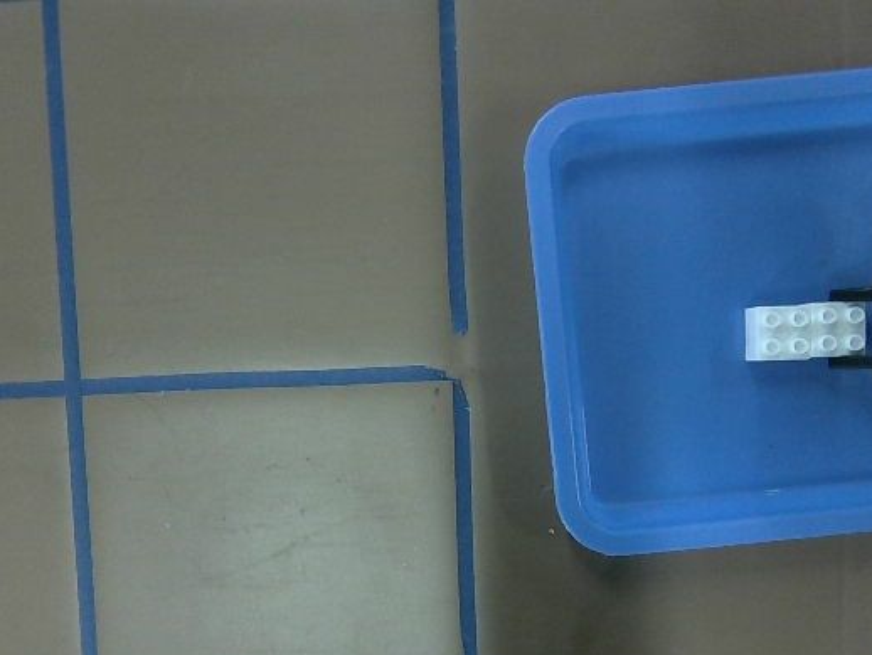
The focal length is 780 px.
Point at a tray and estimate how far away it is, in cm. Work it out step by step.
Position in the image: (687, 206)
Opposite edges: (755, 81), (798, 535)
Apparent span = sqrt((798 - 755)^2 + (535 - 81)^2) = 456 px
Physical span: about 26.3 cm
Depth = focal length * physical span / apparent span = 780 * 26.3 / 456 = 45.0 cm
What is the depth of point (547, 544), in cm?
49.3
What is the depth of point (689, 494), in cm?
48.9
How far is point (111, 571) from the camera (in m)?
0.495
